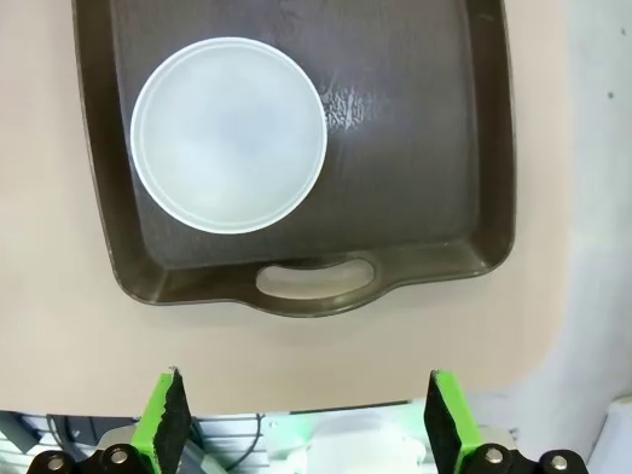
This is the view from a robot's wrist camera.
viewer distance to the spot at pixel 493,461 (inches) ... 3.3
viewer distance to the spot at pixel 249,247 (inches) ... 12.4
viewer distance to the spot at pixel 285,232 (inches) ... 12.3
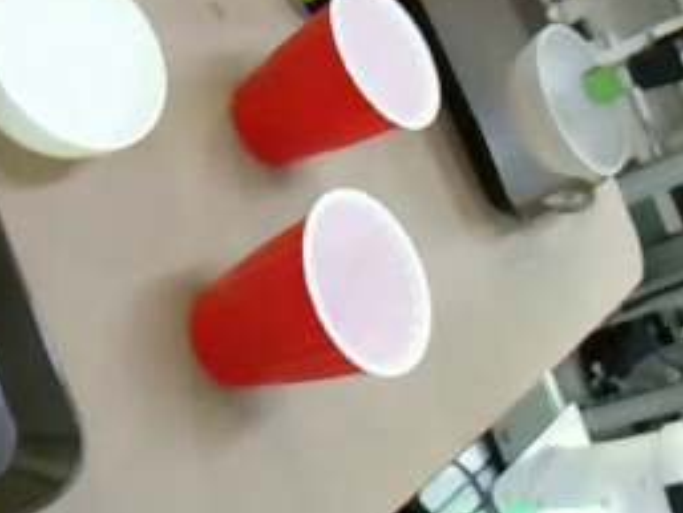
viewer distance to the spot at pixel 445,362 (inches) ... 31.5
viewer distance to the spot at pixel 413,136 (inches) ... 33.8
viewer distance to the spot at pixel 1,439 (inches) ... 17.8
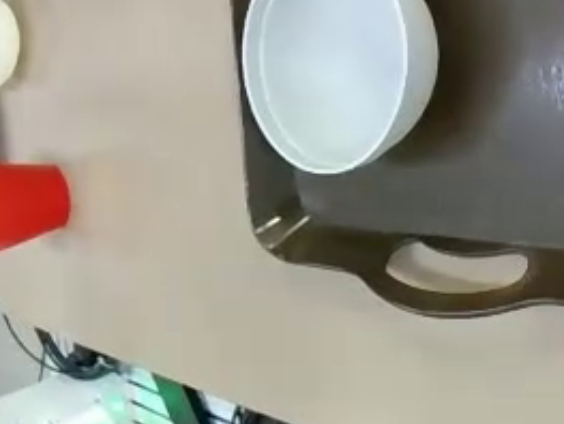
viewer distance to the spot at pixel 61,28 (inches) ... 27.1
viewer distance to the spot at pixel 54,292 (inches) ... 31.3
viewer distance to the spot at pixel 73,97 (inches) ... 27.2
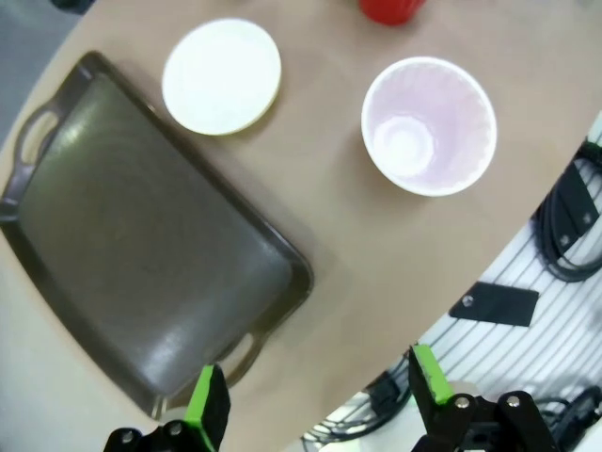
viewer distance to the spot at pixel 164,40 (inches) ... 12.5
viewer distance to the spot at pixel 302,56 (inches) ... 12.6
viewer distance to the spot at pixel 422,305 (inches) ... 13.5
